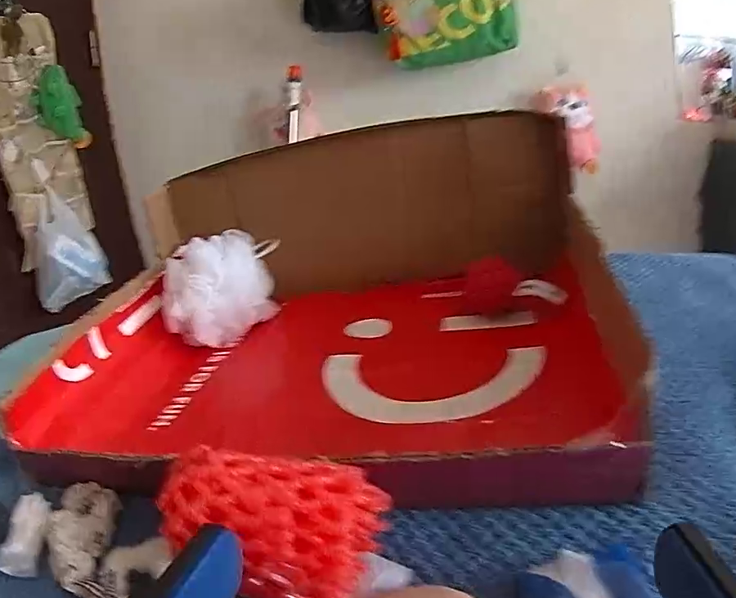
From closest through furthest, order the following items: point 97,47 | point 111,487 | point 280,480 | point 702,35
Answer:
point 280,480 → point 111,487 → point 702,35 → point 97,47

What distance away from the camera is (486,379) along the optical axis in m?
0.278

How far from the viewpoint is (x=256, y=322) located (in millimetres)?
410

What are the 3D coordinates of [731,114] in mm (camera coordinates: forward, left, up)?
(1049, -953, 562)

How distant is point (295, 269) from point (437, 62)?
93.1cm

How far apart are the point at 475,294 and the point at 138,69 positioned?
1.567 meters

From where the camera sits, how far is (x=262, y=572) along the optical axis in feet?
0.466

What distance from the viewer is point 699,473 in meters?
0.175

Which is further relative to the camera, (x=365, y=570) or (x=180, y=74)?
(x=180, y=74)

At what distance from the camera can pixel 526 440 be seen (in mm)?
219

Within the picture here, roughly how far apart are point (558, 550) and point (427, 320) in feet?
0.729

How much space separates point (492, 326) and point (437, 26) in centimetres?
100.1

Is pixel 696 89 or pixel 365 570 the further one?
pixel 696 89

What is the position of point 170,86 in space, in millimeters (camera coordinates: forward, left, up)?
(1420, 643, 692)

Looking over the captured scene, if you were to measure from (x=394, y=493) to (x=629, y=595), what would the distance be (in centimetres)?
10.0

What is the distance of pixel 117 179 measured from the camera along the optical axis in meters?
1.542

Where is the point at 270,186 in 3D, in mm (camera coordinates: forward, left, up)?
(426, 86, 99)

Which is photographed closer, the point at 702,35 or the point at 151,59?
the point at 702,35

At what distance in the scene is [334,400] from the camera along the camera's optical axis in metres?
0.288

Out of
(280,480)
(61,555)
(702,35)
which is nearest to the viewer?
(280,480)

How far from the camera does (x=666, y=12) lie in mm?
1024

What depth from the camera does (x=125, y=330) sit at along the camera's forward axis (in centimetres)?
38.4

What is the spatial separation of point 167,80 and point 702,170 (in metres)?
1.620
